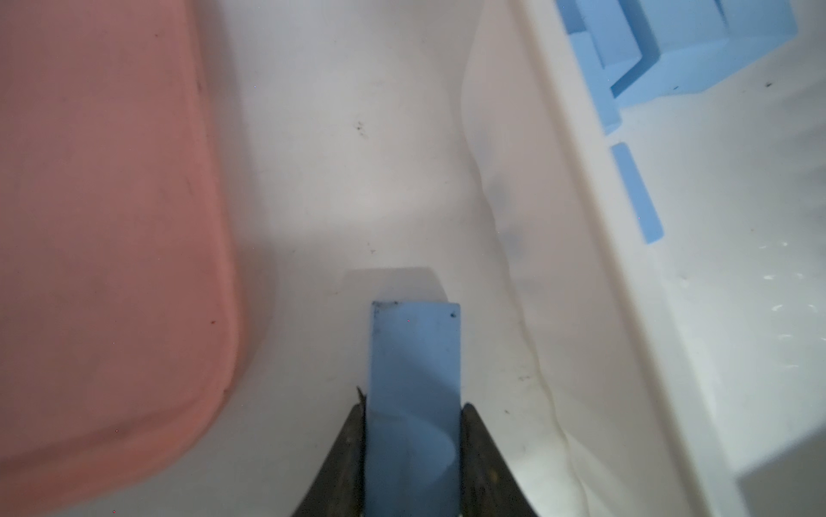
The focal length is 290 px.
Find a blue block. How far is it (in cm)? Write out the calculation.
Pixel: (414, 403)
Edges: (366, 409), (460, 410)
Apparent span = √((460 − 366)² + (410 − 409)²) = 94 px
Actual span ≈ 2.7 cm
Depth = focal length × actual span ÷ apparent span = 290 × 2.7 ÷ 94 = 8.3 cm
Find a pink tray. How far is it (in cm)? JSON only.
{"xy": [121, 313], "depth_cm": 8.7}
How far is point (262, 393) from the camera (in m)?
0.093
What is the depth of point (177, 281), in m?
0.090
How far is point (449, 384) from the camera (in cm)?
8.4
